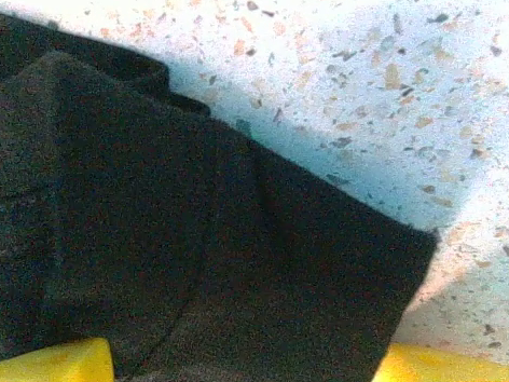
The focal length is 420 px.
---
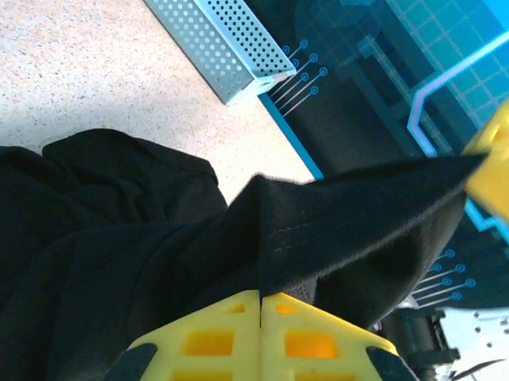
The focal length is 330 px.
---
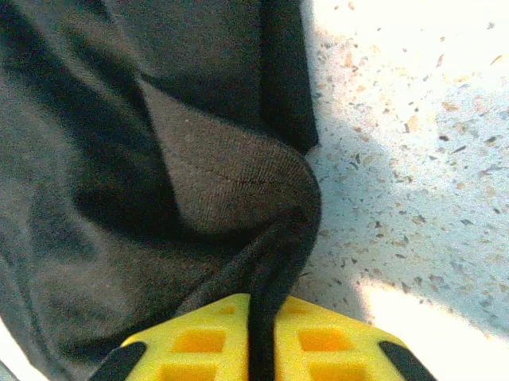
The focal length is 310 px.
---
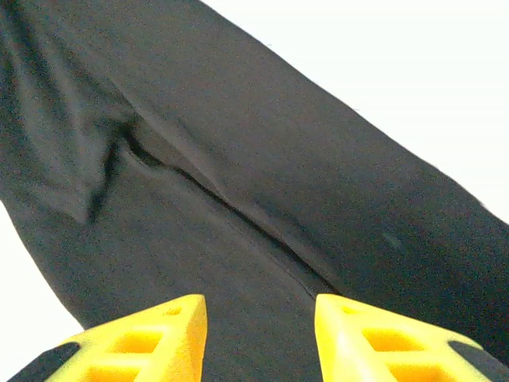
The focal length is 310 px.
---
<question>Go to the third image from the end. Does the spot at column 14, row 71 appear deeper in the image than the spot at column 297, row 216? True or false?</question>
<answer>true</answer>
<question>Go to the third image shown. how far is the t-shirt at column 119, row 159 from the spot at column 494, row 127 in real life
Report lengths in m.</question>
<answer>The segment joining the spot at column 494, row 127 and the t-shirt at column 119, row 159 has a length of 0.115 meters.</answer>
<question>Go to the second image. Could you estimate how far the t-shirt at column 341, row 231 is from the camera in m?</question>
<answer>Seen from the camera, the t-shirt at column 341, row 231 lies at a depth of 0.098 meters.</answer>
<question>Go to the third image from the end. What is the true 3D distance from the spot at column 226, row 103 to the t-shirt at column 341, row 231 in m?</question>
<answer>Straight-line distance, the spot at column 226, row 103 to the t-shirt at column 341, row 231: 0.544 meters.</answer>
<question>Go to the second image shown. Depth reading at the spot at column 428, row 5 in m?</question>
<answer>Relative to the camera, the spot at column 428, row 5 sits at a depth of 0.574 meters.</answer>
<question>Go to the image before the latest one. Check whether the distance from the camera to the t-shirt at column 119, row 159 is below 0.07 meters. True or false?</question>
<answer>false</answer>
